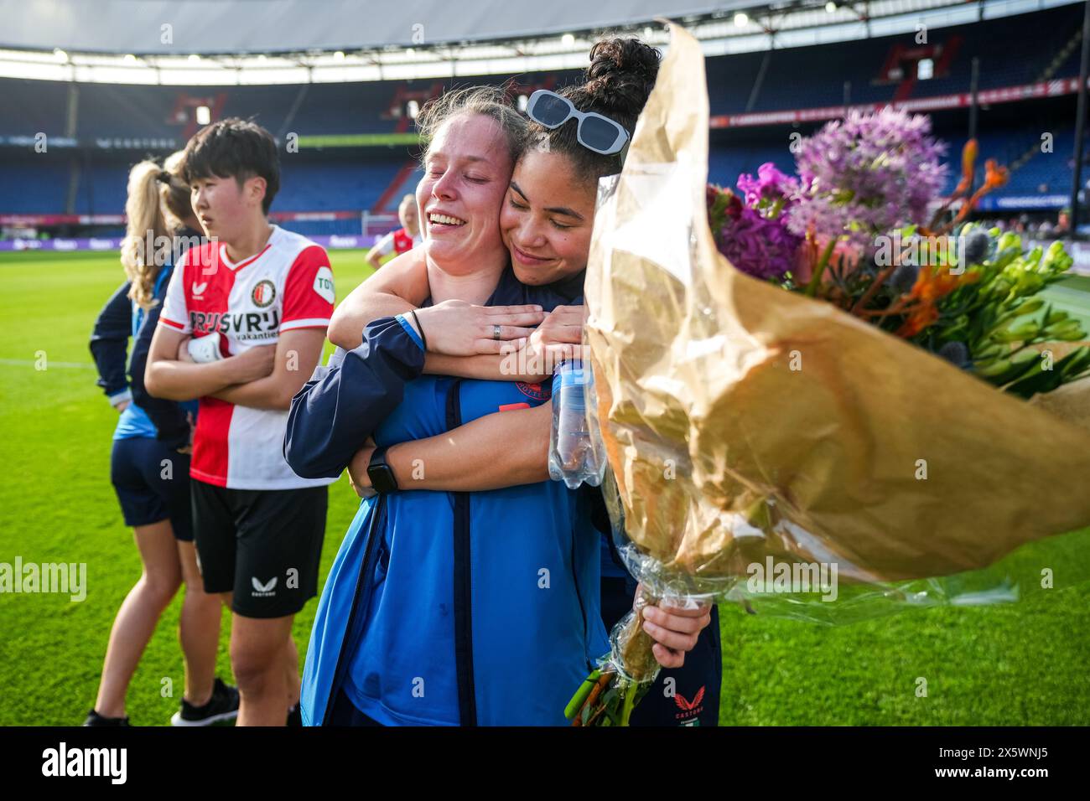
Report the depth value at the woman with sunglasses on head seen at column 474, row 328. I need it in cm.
154.8 cm
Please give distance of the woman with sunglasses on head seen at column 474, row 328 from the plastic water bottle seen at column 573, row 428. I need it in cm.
23.6 cm
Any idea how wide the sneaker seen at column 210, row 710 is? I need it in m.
0.099 m
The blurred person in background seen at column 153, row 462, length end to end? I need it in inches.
59.7 in
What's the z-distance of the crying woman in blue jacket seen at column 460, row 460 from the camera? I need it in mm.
1546 mm
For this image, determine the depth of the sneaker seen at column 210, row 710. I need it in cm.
277.6 cm
